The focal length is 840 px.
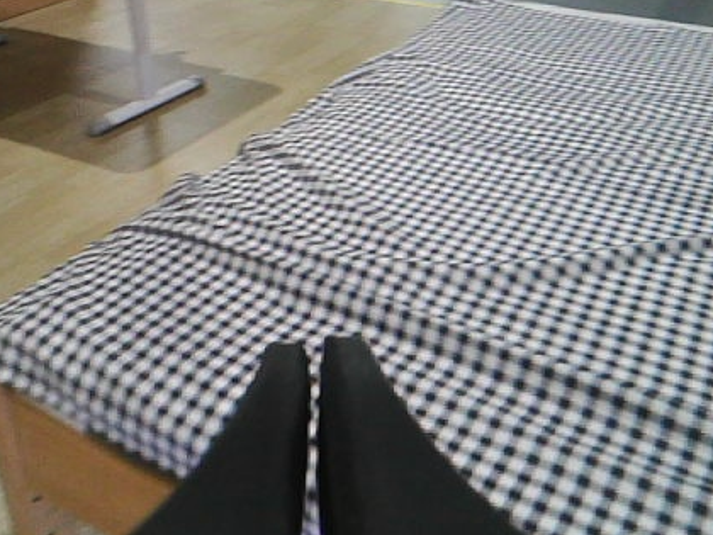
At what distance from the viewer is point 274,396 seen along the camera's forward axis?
0.10 m

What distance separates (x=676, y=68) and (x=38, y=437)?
1203 millimetres

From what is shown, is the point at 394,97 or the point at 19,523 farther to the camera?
the point at 394,97

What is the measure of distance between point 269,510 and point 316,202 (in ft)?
3.31

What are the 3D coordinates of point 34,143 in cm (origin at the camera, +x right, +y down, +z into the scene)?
(-94.7, -36.4, 241.7)

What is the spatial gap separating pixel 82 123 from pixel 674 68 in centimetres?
176.9

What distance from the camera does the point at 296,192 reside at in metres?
1.11

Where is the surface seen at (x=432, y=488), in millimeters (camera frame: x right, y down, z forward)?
(7, 21, 82)

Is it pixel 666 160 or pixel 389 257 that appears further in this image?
pixel 666 160

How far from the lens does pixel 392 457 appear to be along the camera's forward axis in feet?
0.29

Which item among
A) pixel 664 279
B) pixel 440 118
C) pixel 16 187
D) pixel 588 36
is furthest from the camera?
pixel 16 187

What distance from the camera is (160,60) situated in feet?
9.99

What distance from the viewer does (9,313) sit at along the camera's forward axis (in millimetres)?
896

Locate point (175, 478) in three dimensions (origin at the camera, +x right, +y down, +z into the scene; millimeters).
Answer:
(-171, 199, 813)

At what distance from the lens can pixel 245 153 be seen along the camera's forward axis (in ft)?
3.99

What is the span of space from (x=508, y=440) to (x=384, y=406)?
66.3 cm

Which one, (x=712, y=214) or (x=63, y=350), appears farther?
(x=712, y=214)

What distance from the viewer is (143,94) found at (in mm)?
2608

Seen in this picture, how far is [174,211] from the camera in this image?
1077 millimetres

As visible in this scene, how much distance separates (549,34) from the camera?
1665 millimetres

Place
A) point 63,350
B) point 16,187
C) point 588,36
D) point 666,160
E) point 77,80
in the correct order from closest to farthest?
point 63,350, point 666,160, point 588,36, point 16,187, point 77,80

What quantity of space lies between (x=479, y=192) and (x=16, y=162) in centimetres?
166.4

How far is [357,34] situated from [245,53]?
1.567ft
